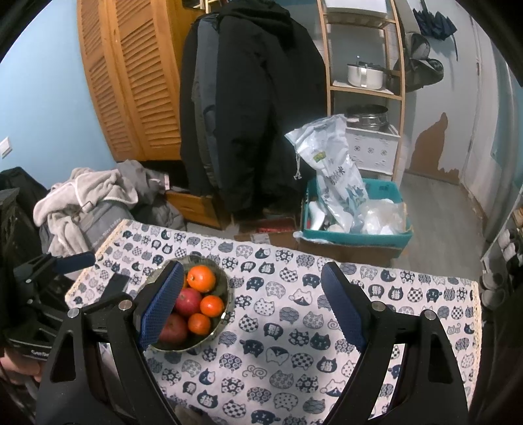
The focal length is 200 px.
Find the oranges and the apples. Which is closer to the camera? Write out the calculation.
Oranges: pixel (202, 279), depth ≈ 41.0 cm
Apples: pixel (187, 301), depth ≈ 36.7 cm
Depths: 36.7 < 41.0
Closer to the camera: apples
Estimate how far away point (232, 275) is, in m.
0.46
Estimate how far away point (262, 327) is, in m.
0.34
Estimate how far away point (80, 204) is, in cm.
51.7
